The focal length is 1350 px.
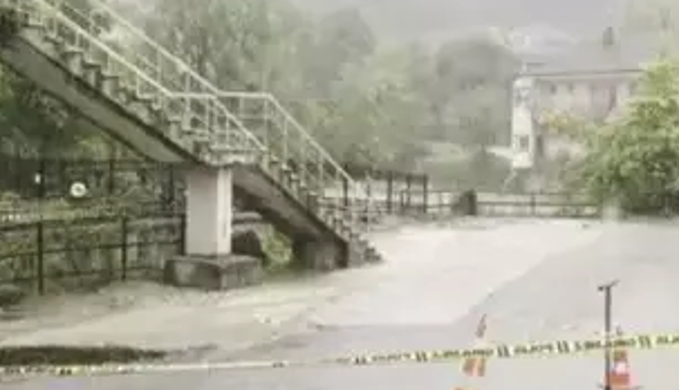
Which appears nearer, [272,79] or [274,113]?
[274,113]

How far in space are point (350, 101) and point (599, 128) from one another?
12.7 meters

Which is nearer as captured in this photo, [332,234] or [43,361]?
[43,361]

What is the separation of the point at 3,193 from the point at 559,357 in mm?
17113

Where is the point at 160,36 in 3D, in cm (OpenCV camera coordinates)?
(-538, -476, 4111)

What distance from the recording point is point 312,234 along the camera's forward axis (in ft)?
78.8

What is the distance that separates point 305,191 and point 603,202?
22.2 metres

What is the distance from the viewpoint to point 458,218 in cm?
4124

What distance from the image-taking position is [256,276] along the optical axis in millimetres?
22123

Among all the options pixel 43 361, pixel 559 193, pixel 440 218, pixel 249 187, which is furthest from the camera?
pixel 559 193

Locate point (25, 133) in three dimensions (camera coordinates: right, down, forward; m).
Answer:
(-6.81, -1.35, 30.01)

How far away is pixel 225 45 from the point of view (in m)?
40.5

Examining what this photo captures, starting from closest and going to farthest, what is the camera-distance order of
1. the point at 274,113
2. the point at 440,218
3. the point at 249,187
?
the point at 249,187 → the point at 274,113 → the point at 440,218

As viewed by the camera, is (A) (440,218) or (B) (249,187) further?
(A) (440,218)

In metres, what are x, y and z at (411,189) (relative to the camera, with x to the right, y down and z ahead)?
(2.31, -0.18, 43.56)

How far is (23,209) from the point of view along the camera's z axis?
2602cm

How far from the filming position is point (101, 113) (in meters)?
20.4

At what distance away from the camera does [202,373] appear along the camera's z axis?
14.0 meters

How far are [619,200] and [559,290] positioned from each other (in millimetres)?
22380

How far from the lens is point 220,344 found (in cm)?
1603

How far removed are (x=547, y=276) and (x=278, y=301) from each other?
5.49 meters

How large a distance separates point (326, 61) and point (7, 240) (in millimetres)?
47654

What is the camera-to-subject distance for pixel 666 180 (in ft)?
138
